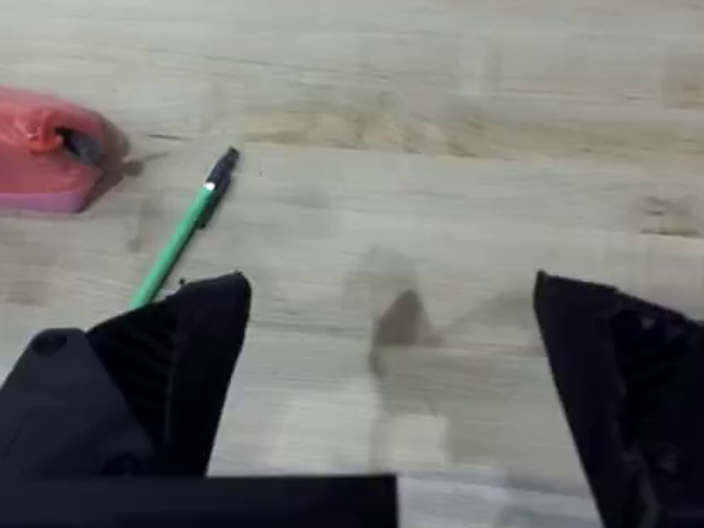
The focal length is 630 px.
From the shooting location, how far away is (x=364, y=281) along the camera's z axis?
446 mm

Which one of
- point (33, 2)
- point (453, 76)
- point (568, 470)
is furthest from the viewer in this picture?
point (33, 2)

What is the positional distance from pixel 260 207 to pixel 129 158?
111mm

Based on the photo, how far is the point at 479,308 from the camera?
43.2 cm

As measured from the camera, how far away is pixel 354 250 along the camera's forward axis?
0.449 meters

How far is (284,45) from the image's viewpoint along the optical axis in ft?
1.557

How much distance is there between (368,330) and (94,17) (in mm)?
329

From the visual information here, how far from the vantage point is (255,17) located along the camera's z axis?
0.481m

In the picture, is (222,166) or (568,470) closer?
(568,470)

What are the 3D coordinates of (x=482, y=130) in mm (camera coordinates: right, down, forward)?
(95, -97, 445)

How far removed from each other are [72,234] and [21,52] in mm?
158

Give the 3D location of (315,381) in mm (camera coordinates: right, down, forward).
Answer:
(-25, 83, 444)

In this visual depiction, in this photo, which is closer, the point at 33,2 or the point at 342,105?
the point at 342,105

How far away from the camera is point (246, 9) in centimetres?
48.3

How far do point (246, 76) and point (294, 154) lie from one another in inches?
2.89

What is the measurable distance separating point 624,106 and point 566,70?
0.159 ft

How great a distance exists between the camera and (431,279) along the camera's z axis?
0.439 metres

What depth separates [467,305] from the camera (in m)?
0.433

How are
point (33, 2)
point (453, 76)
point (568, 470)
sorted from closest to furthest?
point (568, 470), point (453, 76), point (33, 2)

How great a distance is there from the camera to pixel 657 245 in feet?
1.371

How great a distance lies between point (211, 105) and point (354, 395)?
24.2 centimetres

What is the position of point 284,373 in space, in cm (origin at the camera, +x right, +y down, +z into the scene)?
(-4.7, 7.7, 44.8)

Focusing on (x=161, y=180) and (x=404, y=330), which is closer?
(x=404, y=330)
